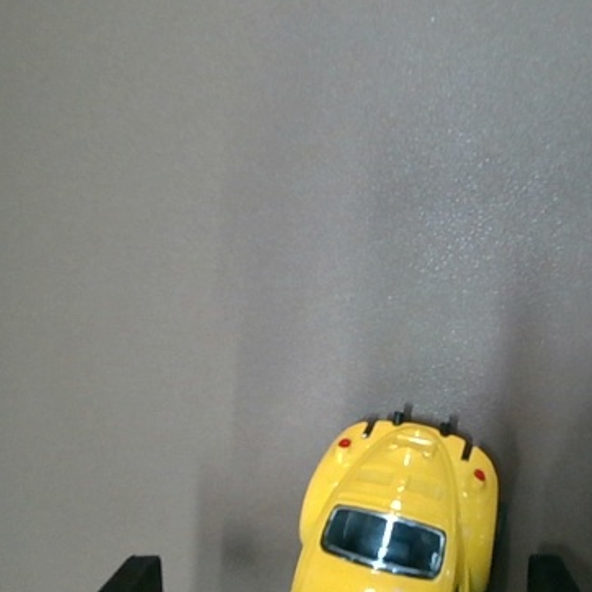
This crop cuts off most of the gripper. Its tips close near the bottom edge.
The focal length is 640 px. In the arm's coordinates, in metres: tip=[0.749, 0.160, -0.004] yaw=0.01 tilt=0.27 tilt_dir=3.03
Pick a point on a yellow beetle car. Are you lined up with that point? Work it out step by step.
Yellow beetle car: pixel (391, 584)
Where the gripper would land: (346, 568)
Error right in the picture ≈ 0.021 m
Error up in the picture ≈ 0.013 m, after correcting for the viewing angle (in raw pixels, the point is below the landing spot)
Picture right, in the arm's axes = (cos(yaw), sin(yaw)) = (cos(0.01), sin(0.01)) = (1.000, 0.010)
Picture up, in the arm's axes = (-sin(yaw), cos(yaw)) = (-0.010, 1.000)
Move = error right · picture right + error up · picture up = 0.021 · (1.000, 0.010) + 0.013 · (-0.010, 1.000) = (0.021, 0.013) m
New position = tip + move = (0.749, 0.160) + (0.021, 0.013) = (0.770, 0.173) m
Length of the move = √(0.021² + 0.013²) = 0.025 m
Lined up (within 0.02 m)? 0.025 ≥ 0.02, so no
